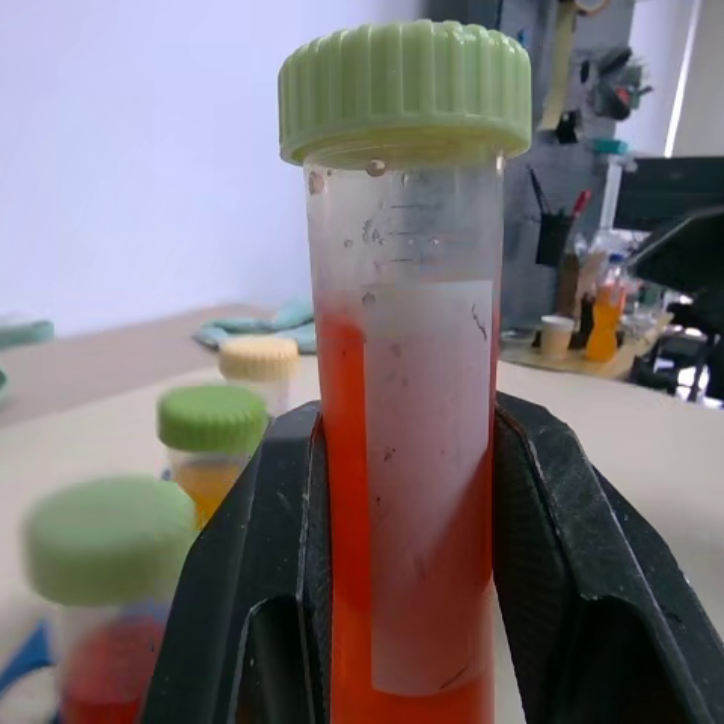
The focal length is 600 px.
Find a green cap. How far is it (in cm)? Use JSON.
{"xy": [110, 539], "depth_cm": 12.2}
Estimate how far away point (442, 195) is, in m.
0.074
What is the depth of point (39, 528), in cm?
12.2
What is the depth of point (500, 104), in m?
0.071
